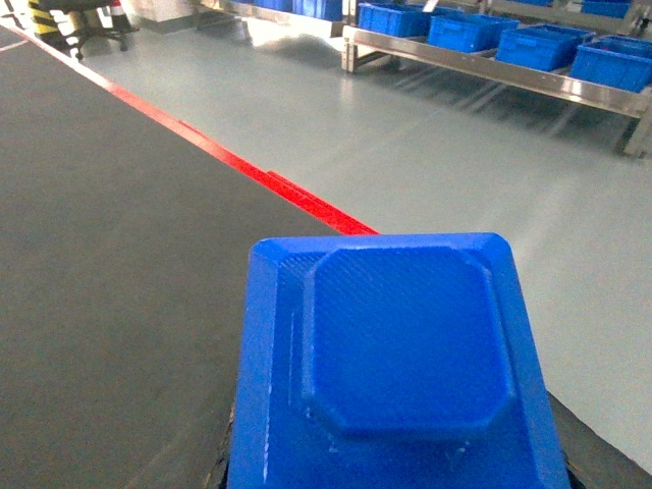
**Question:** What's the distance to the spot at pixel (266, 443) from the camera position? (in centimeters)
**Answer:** Approximately 6.0 cm

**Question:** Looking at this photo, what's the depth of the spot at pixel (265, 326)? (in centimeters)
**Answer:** Approximately 6.6 cm

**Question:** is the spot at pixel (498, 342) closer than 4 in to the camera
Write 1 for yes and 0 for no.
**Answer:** 1

